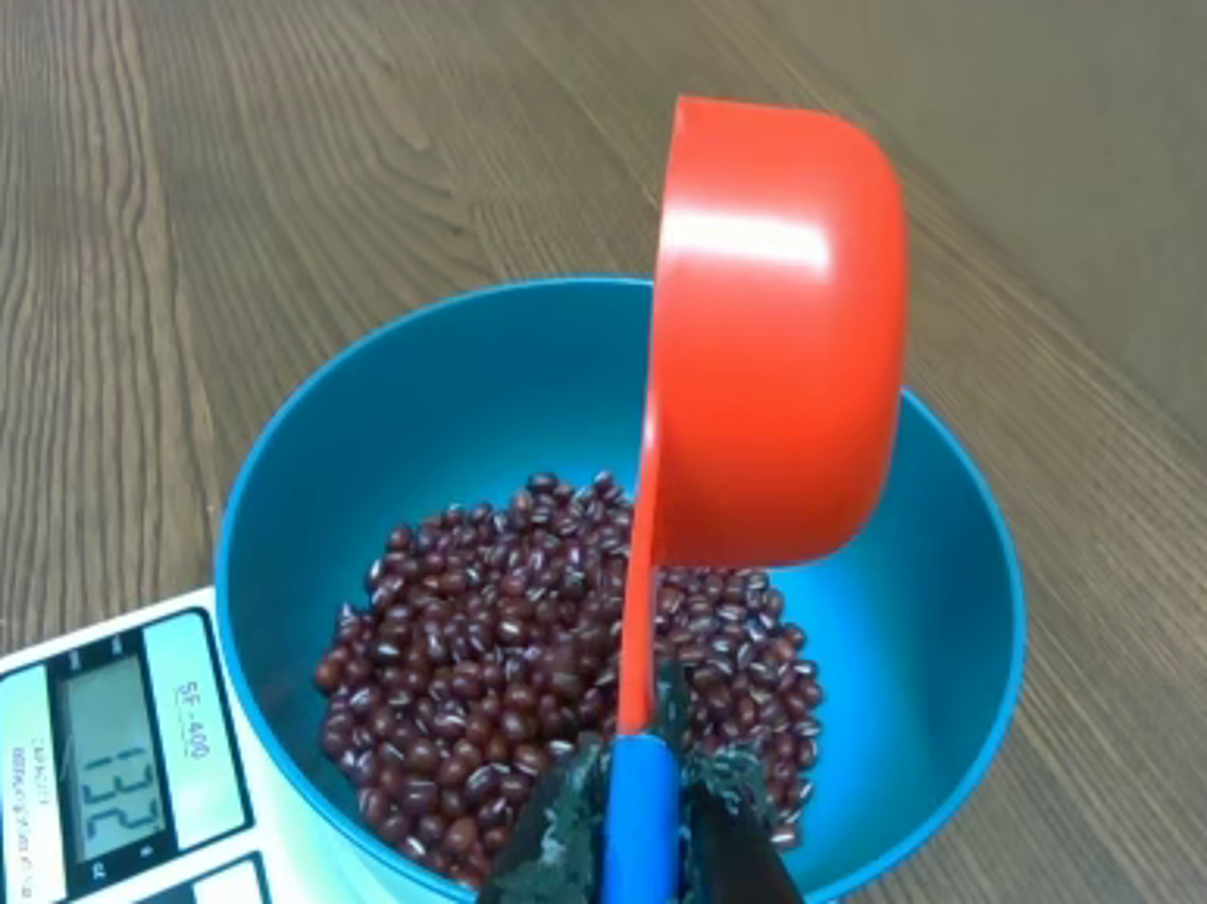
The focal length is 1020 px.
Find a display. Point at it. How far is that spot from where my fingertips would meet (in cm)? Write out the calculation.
Where the fingertips would meet: pixel (668, 815), depth ≈ 9.5 cm
Display: pixel (111, 749), depth ≈ 25.5 cm
Forward = object depth - fingertip depth = 25.5 - 9.5 = 16.0 cm
Right of the fingertips ≈ -14.1 cm
Down from the fingertips ≈ 4.3 cm
Total distance = √(forward² + right² + down²) = √(16.0² + (-14.1)² + 4.3²) = 21.8 cm
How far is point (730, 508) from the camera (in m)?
0.116
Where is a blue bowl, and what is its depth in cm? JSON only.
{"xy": [486, 395], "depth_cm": 27.9}
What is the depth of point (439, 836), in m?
0.211
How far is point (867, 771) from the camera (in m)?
0.239
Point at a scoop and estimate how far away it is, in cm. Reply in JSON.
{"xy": [780, 301], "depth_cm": 10.9}
